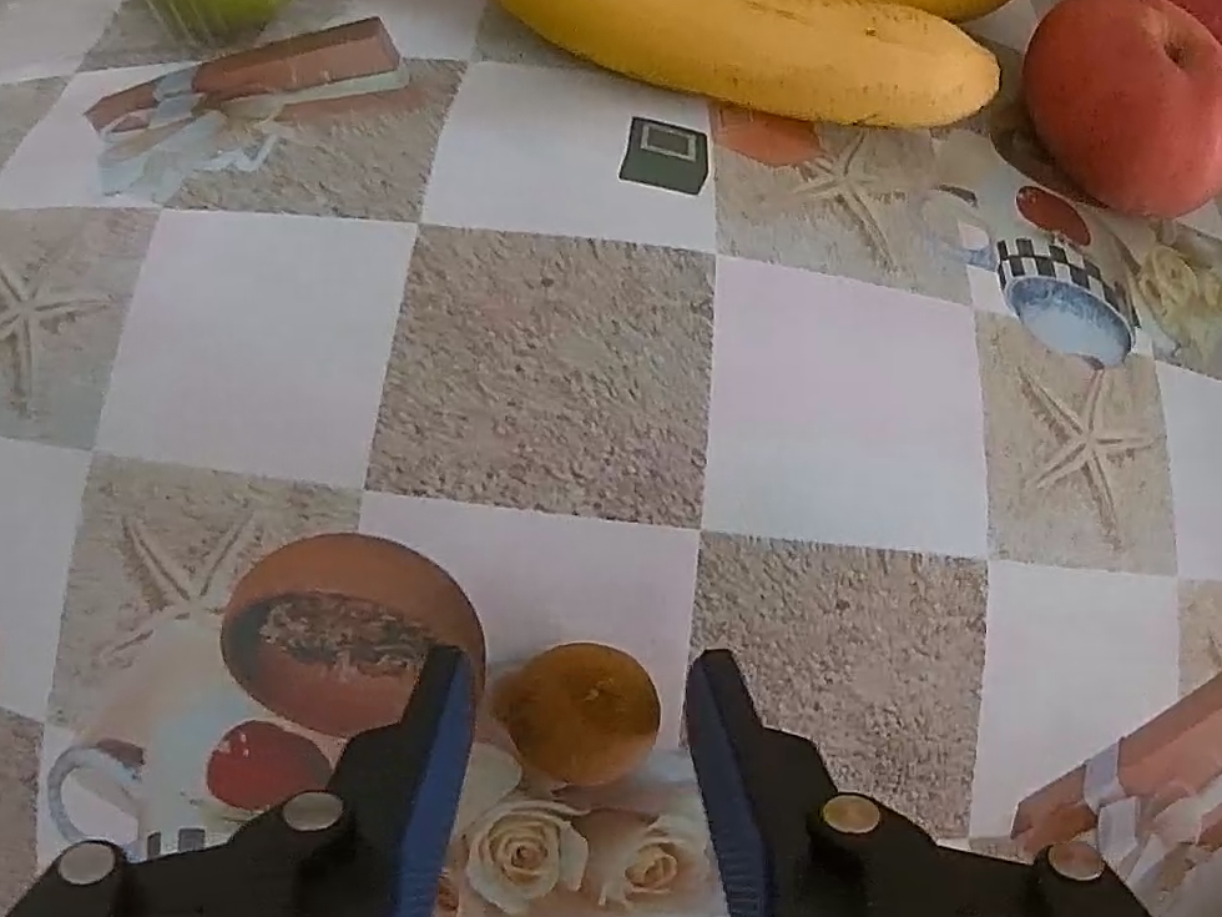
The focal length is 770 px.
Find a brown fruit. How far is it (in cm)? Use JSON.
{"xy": [582, 710], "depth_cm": 12.1}
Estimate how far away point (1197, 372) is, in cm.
17.0
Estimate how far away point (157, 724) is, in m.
0.13
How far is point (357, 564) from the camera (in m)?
0.14
